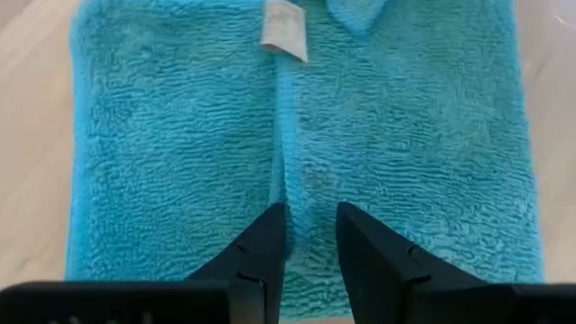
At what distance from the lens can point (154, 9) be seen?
0.124 meters

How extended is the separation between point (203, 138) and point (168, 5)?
5.5 centimetres

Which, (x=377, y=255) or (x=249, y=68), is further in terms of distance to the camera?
(x=249, y=68)

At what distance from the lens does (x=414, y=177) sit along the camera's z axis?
0.416ft

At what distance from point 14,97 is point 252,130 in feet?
0.301

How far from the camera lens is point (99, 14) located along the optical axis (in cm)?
12.0

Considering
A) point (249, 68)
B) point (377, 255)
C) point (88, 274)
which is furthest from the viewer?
point (249, 68)

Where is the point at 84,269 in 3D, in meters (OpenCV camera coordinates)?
(-0.070, 0.037, 0.107)

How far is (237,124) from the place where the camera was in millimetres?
123

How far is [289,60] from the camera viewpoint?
12.8cm

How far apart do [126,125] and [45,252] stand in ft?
0.176

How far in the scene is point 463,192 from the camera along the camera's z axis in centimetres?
12.9

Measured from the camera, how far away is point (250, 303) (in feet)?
0.145

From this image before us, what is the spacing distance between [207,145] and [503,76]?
0.425 feet

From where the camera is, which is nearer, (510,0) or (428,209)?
(428,209)

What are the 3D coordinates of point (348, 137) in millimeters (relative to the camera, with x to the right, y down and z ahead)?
(23, -9, 126)

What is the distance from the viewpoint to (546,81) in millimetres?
155

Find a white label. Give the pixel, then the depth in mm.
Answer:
[284, 30], 128 mm
